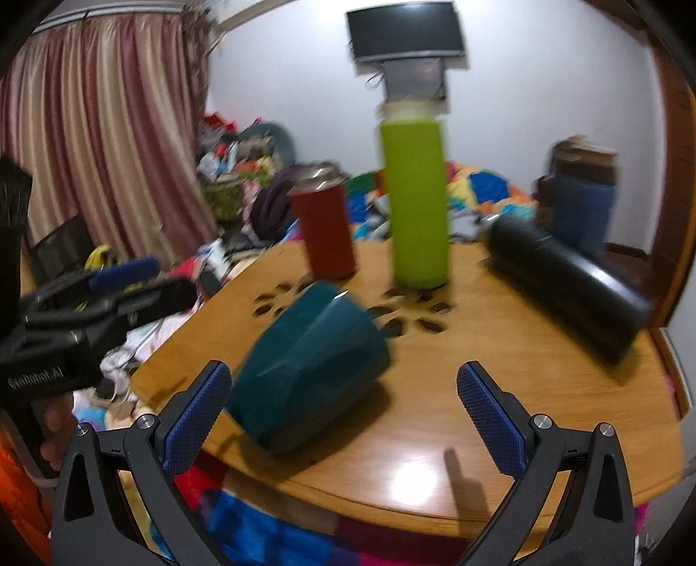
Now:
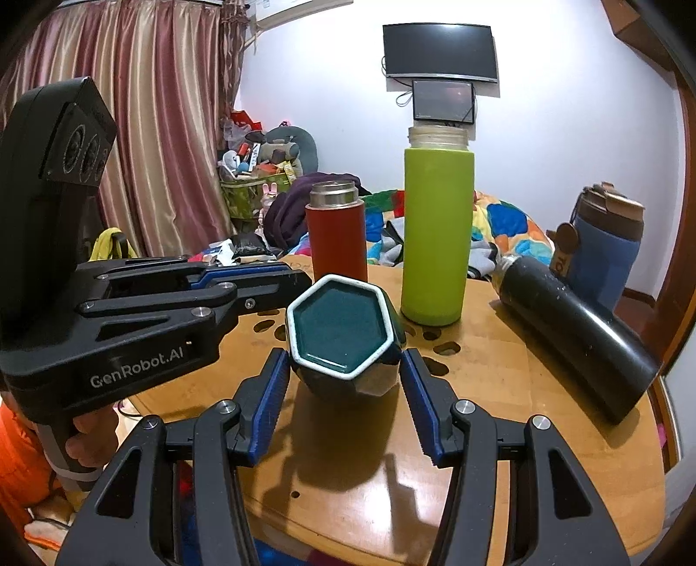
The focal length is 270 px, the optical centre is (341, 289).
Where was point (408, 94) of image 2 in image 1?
[377, 77]
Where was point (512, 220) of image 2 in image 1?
[495, 187]
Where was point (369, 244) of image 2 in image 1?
[356, 224]
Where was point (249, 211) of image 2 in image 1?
[234, 211]
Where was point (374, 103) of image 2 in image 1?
[345, 90]
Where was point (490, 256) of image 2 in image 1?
[475, 222]
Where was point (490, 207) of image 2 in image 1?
[471, 176]
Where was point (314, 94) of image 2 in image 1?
[284, 87]
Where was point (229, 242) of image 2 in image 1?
[218, 243]
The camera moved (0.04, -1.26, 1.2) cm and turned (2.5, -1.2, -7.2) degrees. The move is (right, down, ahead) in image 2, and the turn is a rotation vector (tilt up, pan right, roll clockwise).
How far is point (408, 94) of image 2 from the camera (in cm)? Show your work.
Same point in image 1: (377, 77)
Lens distortion: too large to triangulate
Depth by eye ≈ 143.8 cm
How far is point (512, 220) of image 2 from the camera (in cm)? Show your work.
Same point in image 1: (495, 187)
Lens distortion: too large to triangulate
Depth by eye ≈ 76.6 cm
